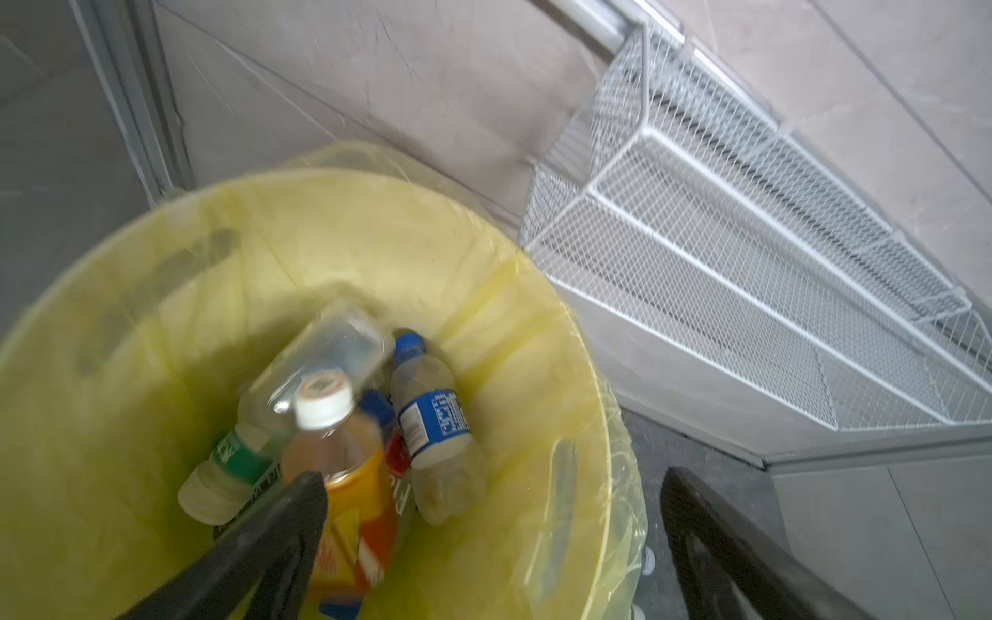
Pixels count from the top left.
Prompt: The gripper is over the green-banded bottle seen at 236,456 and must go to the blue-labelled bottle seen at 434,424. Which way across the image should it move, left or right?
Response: right

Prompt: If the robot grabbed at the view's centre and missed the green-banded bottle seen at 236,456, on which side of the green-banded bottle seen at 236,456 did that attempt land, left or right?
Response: right

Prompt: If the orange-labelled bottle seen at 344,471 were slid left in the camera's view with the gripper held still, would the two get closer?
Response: no

